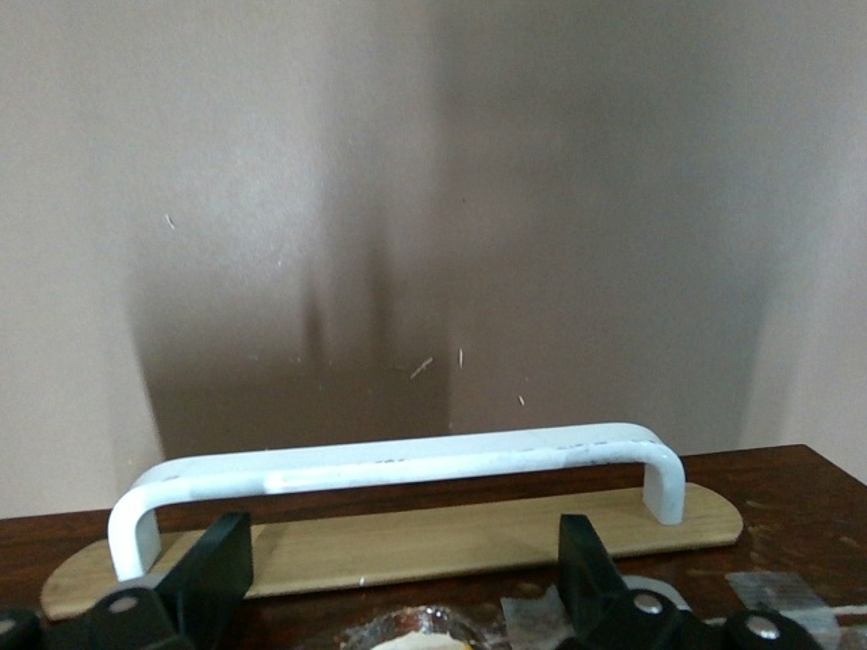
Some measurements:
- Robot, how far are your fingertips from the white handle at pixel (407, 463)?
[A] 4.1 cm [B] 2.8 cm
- [B] 2.8 cm
